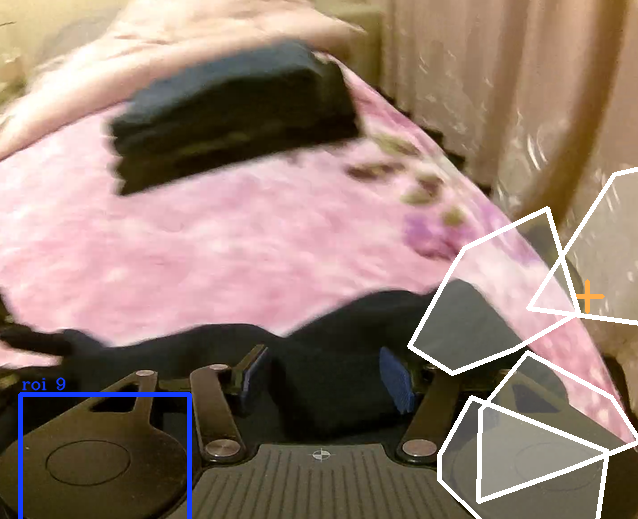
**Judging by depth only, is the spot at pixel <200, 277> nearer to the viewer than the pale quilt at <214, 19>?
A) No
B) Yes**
B

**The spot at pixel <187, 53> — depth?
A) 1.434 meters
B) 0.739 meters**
B

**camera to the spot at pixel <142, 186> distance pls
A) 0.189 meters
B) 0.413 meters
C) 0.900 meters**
B

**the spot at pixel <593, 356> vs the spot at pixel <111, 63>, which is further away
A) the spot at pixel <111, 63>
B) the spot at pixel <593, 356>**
A

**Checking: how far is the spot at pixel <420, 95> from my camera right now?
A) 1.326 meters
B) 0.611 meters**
A

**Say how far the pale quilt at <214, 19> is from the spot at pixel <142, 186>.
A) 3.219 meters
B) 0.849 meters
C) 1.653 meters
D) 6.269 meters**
B

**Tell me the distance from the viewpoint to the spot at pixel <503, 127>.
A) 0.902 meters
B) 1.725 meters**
A

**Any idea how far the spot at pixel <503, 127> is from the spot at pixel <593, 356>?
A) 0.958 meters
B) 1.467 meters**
A

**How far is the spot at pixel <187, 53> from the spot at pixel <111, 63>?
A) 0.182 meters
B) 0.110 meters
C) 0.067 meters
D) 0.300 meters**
D

